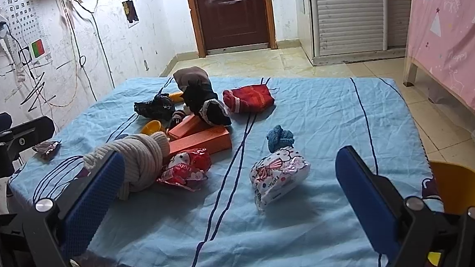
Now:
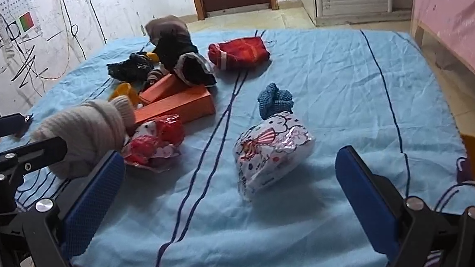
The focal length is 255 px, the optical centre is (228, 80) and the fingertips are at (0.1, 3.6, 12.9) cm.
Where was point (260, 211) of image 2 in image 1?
[271, 218]
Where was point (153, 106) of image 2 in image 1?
[182, 141]
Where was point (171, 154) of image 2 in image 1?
[201, 178]
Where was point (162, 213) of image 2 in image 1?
[196, 221]
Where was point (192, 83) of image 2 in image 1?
[214, 124]
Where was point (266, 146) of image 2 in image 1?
[276, 170]
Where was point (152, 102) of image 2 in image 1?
[180, 138]
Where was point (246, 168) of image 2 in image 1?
[261, 186]
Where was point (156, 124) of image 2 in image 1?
[189, 155]
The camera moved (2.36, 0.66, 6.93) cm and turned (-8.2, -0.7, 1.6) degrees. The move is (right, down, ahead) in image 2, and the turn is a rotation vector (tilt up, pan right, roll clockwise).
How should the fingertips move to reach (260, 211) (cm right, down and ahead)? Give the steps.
In image 1: (271, 218)
Lens distortion: too large to triangulate
Depth ≈ 15.4 cm
Right of the camera ≈ 2.2 cm
Down from the camera ≈ 8.8 cm
Offset = (right, down, depth) - fingertips = (2.2, 8.8, 15.4) - (0.1, 3.6, 12.9) = (2.1, 5.2, 2.5) cm
Would closing now pinch that exact spot? no
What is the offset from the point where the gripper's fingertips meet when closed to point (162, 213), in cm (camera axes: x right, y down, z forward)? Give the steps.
In image 1: (196, 221)
Lens distortion: too large to triangulate
Depth ≈ 16.5 cm
Right of the camera ≈ -4.8 cm
Down from the camera ≈ 9.8 cm
Offset = (right, down, depth) - fingertips = (-4.8, 9.8, 16.5) - (0.1, 3.6, 12.9) = (-4.9, 6.2, 3.6) cm
Would closing now pinch that exact spot? no
